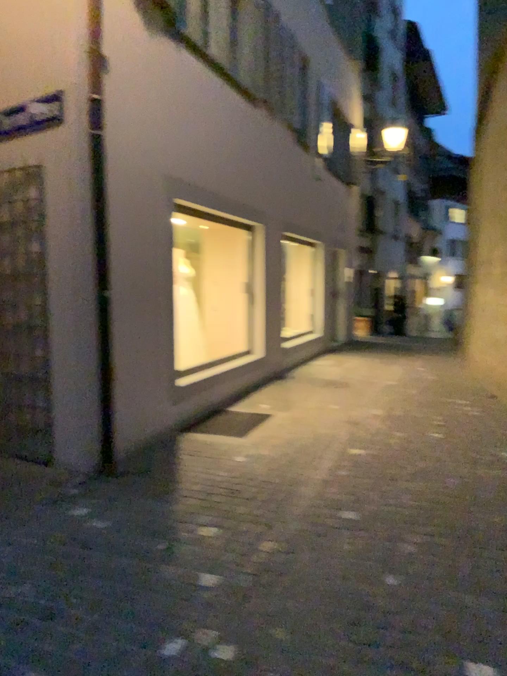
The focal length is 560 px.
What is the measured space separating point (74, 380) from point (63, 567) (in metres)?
1.50

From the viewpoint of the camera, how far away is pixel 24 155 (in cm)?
393

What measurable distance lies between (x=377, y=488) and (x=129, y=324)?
7.33 feet

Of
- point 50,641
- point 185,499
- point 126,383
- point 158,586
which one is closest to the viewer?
point 50,641

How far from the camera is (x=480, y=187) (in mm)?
1624

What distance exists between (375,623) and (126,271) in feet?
10.2

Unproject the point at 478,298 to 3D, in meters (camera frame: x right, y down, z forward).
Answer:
(0.62, -0.09, 1.55)

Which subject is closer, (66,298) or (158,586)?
(158,586)

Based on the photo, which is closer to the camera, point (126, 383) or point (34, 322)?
point (34, 322)

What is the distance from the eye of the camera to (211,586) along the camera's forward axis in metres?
2.49

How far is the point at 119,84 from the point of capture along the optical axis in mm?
4219

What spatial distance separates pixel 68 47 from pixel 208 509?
3.03 metres

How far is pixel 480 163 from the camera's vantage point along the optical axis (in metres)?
1.69

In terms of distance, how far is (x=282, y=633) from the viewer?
2.15 m

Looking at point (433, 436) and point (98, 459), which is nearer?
point (98, 459)

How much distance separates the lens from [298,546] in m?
2.84

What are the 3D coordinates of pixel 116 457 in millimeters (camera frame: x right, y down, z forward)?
(-1021, 947, 4230)

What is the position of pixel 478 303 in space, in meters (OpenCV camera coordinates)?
(0.62, -0.07, 1.54)

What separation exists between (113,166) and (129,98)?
0.62 metres

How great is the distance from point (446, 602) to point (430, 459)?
1.80m

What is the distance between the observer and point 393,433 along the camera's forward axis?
15.5 feet

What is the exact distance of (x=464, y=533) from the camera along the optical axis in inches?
115

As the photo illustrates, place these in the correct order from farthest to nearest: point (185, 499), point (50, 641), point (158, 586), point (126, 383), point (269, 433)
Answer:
point (269, 433), point (126, 383), point (185, 499), point (158, 586), point (50, 641)
